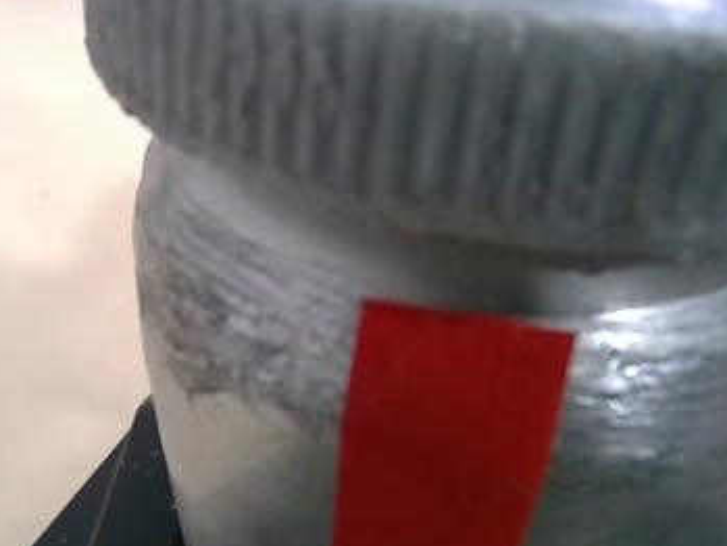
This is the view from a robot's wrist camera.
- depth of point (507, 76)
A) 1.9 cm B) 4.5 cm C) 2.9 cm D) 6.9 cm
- B)
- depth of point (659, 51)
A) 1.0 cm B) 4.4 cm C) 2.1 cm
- B)
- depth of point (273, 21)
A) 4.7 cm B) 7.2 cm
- A)
